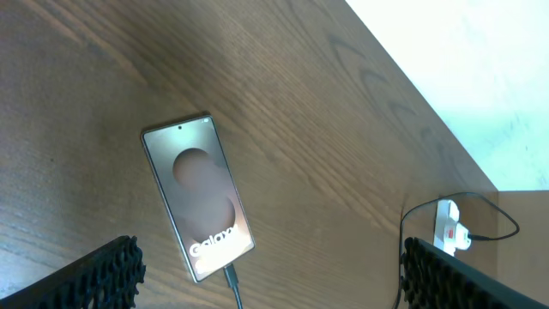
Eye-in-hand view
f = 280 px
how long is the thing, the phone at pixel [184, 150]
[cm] 16.0 cm
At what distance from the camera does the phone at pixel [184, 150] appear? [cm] 28.7 cm
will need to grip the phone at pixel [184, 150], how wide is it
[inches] 3.0 in
